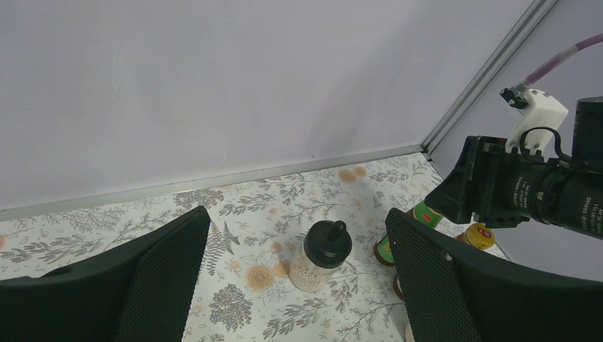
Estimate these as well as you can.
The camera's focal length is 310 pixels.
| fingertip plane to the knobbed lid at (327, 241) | 0.109m |
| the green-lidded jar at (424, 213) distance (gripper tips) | 0.346m |
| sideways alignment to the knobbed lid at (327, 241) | 0.034m right |
